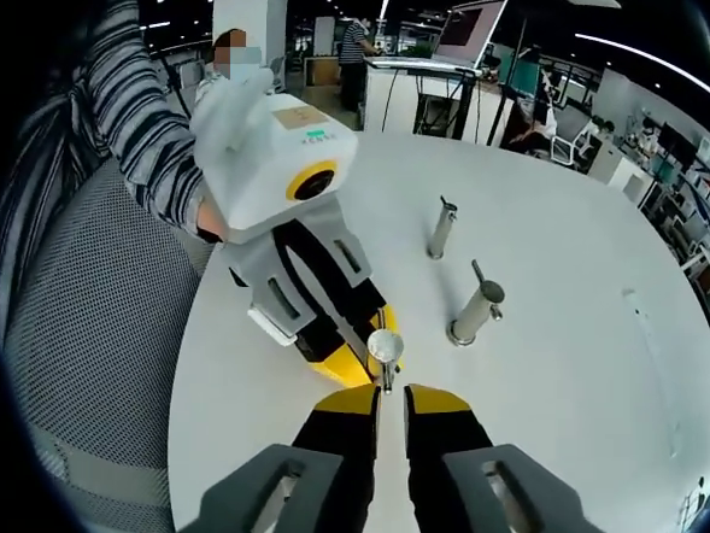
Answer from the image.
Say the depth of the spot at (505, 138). 1.753 m
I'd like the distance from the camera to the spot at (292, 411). 0.158 m
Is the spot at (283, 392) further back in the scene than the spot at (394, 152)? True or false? false
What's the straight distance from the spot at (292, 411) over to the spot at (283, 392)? 0.016 m
